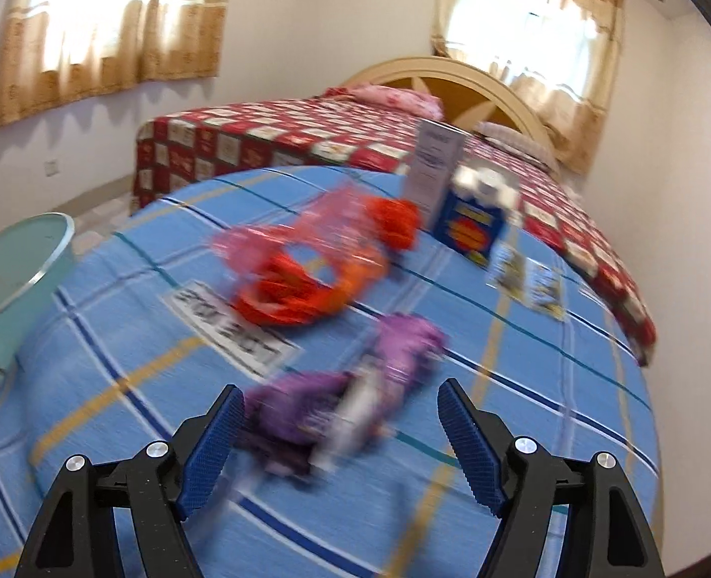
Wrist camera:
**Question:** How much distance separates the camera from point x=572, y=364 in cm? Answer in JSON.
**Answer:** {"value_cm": 23.0}

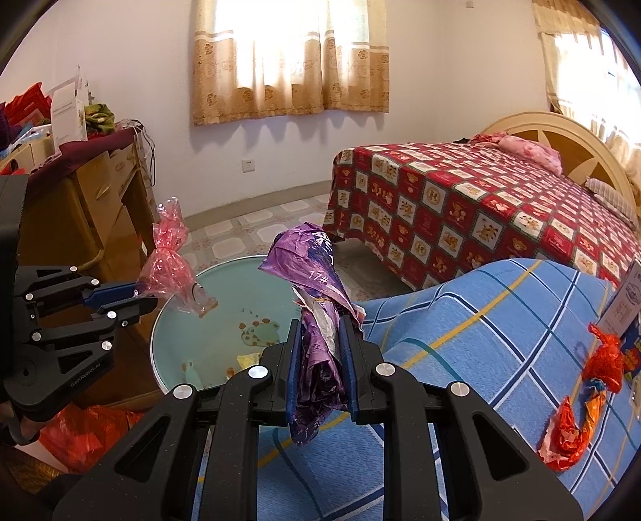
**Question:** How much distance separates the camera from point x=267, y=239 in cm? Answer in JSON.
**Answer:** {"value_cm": 146.8}

